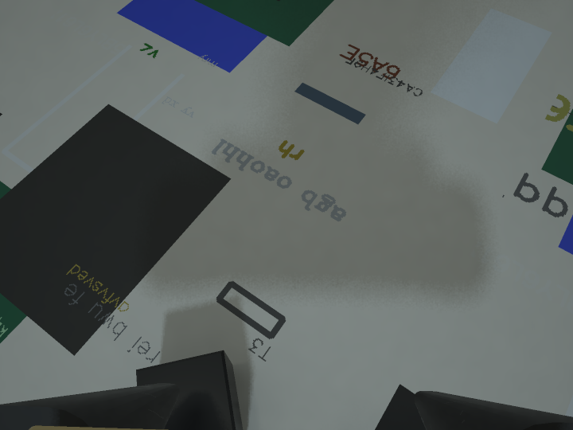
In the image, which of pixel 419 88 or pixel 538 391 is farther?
pixel 419 88

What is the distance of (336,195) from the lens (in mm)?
217

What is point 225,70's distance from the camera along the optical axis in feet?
0.838

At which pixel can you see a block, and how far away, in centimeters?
(199, 392), 14.8 centimeters

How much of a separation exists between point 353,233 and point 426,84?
0.335 ft

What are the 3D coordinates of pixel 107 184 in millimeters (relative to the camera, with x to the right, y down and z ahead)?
(-87, -15, 221)

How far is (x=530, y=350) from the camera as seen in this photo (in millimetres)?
183

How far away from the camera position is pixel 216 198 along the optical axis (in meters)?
0.216

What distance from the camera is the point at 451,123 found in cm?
23.7

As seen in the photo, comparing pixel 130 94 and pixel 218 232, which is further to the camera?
pixel 130 94

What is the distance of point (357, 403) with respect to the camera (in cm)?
17.4

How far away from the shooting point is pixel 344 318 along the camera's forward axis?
18.9 centimetres

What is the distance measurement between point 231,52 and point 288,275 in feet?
0.457

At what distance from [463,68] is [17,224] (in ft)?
0.801

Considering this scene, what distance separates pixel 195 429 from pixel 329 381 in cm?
5.7

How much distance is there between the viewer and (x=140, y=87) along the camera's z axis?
25.0 centimetres

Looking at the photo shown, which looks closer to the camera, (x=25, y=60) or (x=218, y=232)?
(x=218, y=232)

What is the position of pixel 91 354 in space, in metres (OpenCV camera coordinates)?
(-0.079, 0.056, 0.183)
